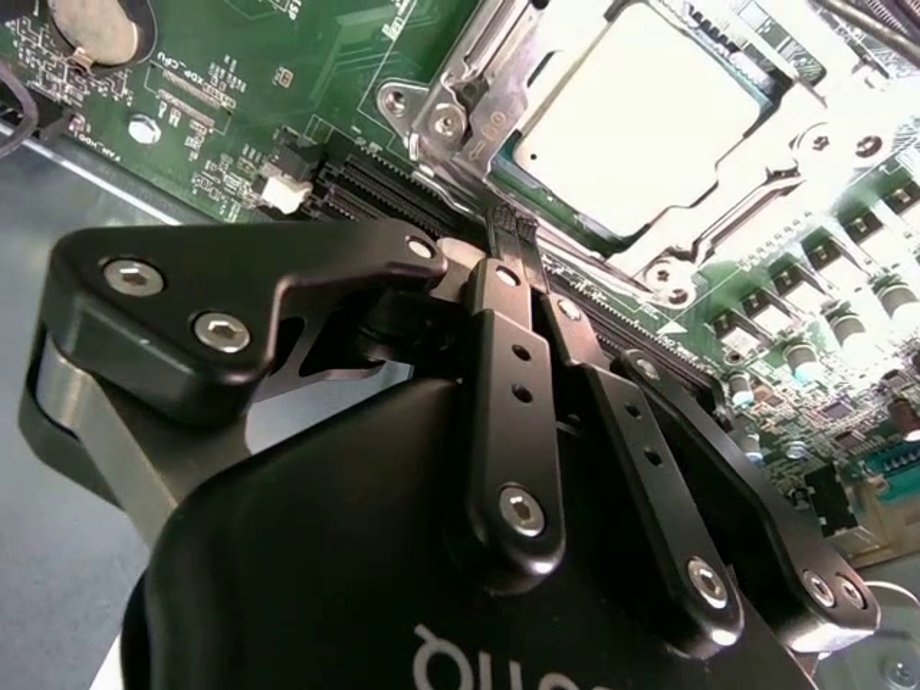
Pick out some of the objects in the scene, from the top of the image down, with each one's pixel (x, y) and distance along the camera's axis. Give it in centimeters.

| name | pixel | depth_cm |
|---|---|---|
| silver screw | [394, 101] | 13.9 |
| green motherboard | [199, 120] | 14.9 |
| silver screw | [144, 130] | 15.3 |
| silver screw | [131, 278] | 7.3 |
| cylindrical capacitor | [899, 301] | 15.1 |
| silver screw | [226, 334] | 7.4 |
| cylindrical capacitor | [802, 360] | 16.8 |
| cylindrical capacitor | [741, 393] | 17.9 |
| cylindrical capacitor | [902, 411] | 18.1 |
| cylindrical capacitor | [748, 442] | 20.1 |
| silver screw | [795, 450] | 20.3 |
| silver screw | [518, 508] | 6.9 |
| silver screw | [703, 578] | 7.4 |
| silver screw | [817, 587] | 8.9 |
| silver screw | [848, 588] | 9.4 |

